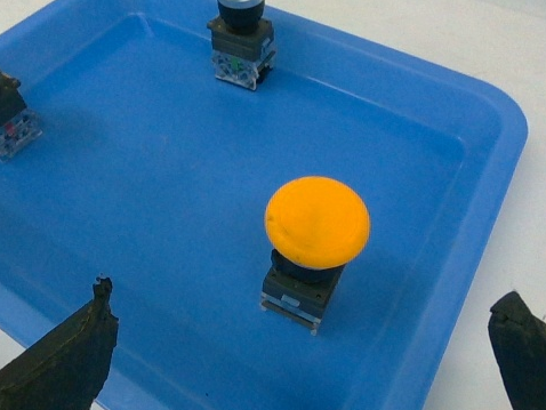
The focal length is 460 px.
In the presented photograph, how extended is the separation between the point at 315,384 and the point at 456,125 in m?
0.18

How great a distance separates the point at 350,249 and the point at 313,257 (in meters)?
0.01

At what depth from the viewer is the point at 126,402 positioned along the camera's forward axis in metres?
0.17

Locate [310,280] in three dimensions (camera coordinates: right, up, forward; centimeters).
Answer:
(1.5, -3.1, 18.5)

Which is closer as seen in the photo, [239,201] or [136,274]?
[136,274]

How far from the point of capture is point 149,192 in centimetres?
26.4

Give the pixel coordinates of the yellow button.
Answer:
[318,220]

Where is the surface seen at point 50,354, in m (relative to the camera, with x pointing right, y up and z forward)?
(-0.039, -0.026, 0.078)

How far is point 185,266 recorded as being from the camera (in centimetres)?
23.6

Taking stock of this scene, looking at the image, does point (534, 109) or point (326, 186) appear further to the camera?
point (534, 109)

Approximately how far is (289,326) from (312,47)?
0.19 metres

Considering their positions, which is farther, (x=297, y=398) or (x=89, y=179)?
(x=89, y=179)

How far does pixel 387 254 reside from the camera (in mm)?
242

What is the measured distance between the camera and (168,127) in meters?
0.30

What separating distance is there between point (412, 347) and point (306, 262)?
0.06m

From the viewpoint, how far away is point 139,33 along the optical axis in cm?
35.5

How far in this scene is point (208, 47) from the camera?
343 millimetres

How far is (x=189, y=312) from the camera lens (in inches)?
8.68
